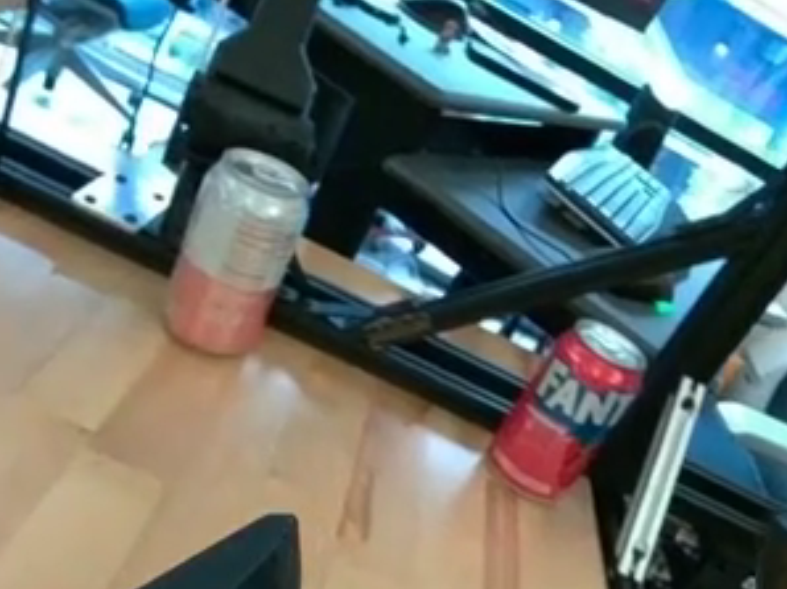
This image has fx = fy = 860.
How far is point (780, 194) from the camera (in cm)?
56.5
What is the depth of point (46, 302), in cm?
51.8
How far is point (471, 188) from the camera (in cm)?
91.6
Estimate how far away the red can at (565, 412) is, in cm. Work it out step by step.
True size ≈ 12.8 cm
Edge pixels: (515, 487), (618, 334)
Size in the image = √((618 − 515)² + (487 − 334)²) = 184 px
Distance from the camera = focal length × true size ÷ size in the image = 860 × 12.8 ÷ 184 = 59.8 cm
